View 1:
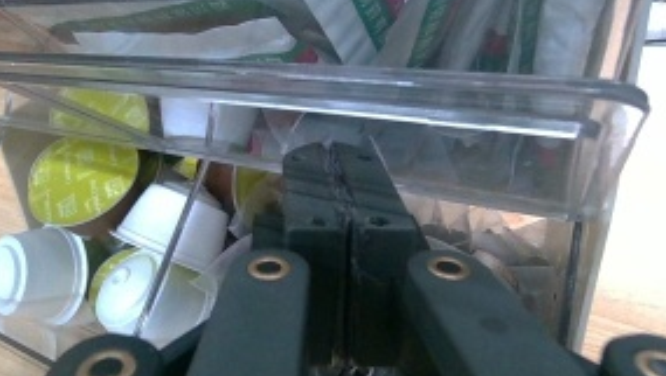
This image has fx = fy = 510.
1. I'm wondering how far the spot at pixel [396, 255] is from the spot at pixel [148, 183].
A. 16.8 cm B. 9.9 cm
A
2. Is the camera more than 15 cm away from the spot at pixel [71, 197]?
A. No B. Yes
B
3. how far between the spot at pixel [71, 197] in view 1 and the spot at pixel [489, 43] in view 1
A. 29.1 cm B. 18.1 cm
B
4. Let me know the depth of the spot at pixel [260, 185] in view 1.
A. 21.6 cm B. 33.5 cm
A
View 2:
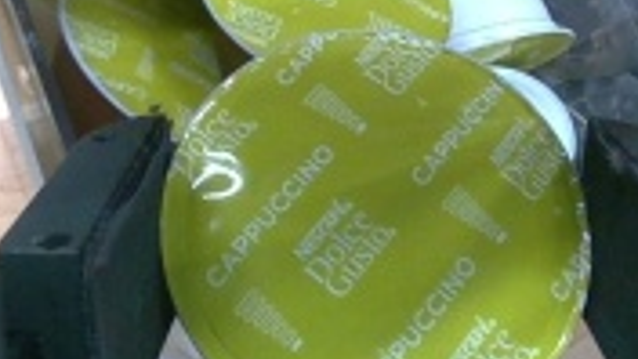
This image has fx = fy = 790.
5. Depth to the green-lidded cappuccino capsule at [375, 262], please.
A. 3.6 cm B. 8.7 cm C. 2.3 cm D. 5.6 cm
B
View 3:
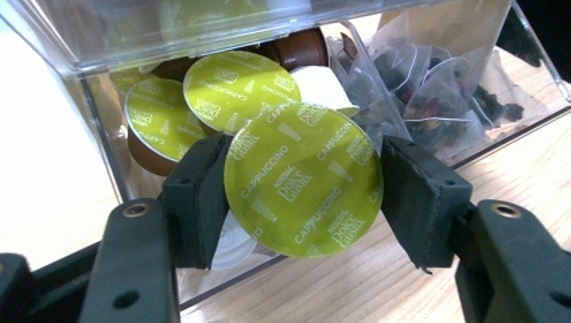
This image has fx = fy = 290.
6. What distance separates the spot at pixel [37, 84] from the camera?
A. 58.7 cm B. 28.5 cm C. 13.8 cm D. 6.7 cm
B
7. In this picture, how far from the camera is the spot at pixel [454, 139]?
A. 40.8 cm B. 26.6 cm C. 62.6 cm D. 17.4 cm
D
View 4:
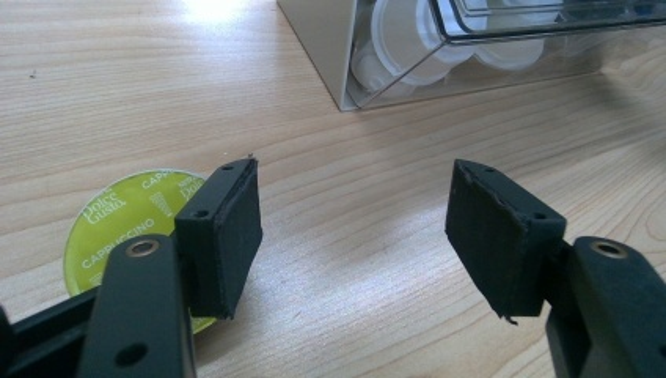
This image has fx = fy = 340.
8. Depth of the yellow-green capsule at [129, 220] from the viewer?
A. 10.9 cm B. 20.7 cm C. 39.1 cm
A
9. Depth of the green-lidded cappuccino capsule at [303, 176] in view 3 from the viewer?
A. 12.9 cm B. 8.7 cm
B
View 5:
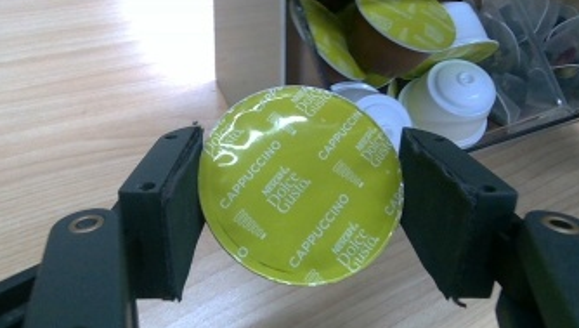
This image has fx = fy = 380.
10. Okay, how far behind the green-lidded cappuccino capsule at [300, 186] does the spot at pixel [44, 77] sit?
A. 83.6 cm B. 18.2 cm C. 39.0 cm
B
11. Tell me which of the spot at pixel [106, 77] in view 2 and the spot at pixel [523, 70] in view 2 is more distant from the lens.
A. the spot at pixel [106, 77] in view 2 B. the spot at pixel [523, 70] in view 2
B
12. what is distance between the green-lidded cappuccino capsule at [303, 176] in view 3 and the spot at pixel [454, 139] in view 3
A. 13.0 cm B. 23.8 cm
A
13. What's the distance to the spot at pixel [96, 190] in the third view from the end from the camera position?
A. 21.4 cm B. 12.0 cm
A
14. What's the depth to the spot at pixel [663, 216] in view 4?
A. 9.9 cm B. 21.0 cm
B
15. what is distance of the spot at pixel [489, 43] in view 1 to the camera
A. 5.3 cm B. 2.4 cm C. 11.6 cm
C
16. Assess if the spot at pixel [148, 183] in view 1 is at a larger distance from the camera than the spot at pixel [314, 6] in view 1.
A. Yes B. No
A
